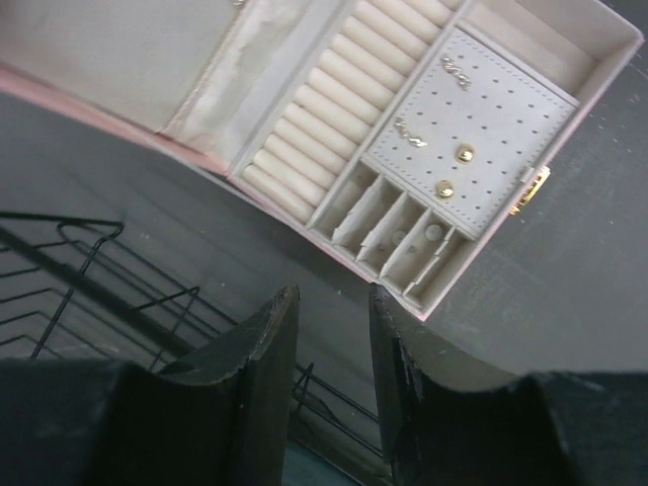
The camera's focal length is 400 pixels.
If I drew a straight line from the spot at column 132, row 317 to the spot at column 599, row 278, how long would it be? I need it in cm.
36 cm
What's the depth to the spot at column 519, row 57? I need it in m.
0.29 m
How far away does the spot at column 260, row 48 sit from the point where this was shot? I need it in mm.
242 mm
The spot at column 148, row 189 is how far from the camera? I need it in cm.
36 cm
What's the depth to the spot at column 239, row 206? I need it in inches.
14 in
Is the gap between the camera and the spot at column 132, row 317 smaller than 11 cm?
No
